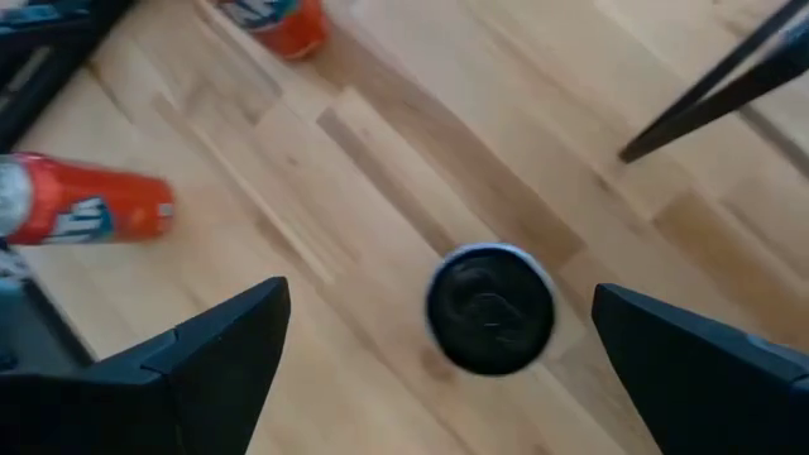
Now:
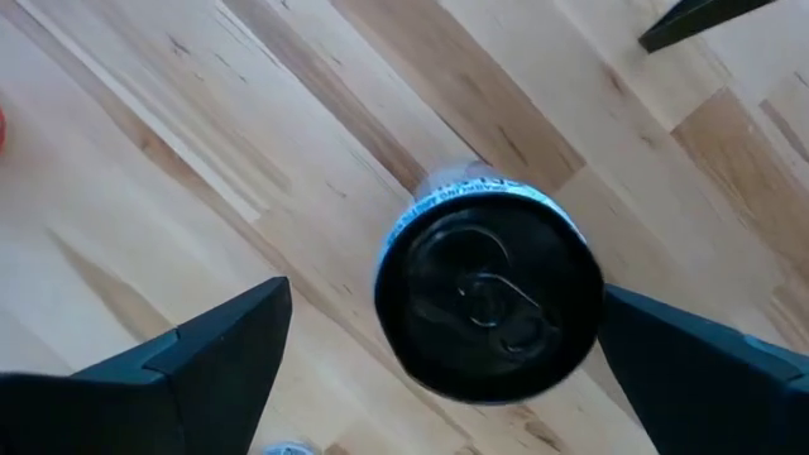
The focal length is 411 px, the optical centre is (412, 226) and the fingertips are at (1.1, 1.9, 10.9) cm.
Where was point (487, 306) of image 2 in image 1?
[489, 313]
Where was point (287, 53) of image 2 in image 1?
[366, 165]
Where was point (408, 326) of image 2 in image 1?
[443, 328]
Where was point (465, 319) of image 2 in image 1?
[476, 321]
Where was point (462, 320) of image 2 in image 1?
[474, 322]
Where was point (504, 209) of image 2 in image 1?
[502, 259]
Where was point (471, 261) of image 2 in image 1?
[479, 288]
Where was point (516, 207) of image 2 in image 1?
[509, 259]
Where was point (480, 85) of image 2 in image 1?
[504, 191]
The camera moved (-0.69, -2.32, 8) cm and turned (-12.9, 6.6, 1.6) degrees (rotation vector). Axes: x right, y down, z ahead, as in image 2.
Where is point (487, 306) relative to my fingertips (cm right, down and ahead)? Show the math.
Same point in image 1: (489, 313)
Lens distortion: small
With the camera's turn undone = (489, 313) rotated by (12.9, -6.6, -1.6) degrees = (441, 217)
Parallax in y = 217 - 306 = -89 px
Pixels from centre = 217 - 226 = -9 px
Depth = (focal length × move down - pixels from centre × move ahead) / parallax = (411 × (-2.32) - (-9) × 8) / (-89) = (-953.52 - (-72)) / (-89) = -881.52 / (-89) = 9.9 cm
Right of the camera = (x - centre x) × depth / focal length = (487 - 412) × 9.9 / 411 = 1.8 cm
Down from the camera = (y - centre y) × depth / focal length = (306 - 226) × 9.9 / 411 = 1.9 cm
Offset = (right, down, depth) - fingertips = (1.8, 1.9, 9.9) - (1.1, 1.9, 10.9) = (0.7, 0.0, -1.0) cm
Would closing now pinch that exact spot? yes
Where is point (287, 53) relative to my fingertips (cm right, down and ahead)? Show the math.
Same point in image 1: (366, 165)
Lens distortion: small, but the parallax is too slight for a reliable depth
Depth ≈ 24.0 cm
Right of the camera = (x - centre x) × depth / focal length = (287 - 412) × 24.0 / 411 = -7.3 cm
Down from the camera = (y - centre y) × depth / focal length = (53 - 226) × 24.0 / 411 = -10.1 cm
Offset = (right, down, depth) - fingertips = (-7.3, -10.1, 24.0) - (1.1, 1.9, 10.9) = (-8.4, -12.0, 13.1) cm
Would closing now pinch that exact spot? no
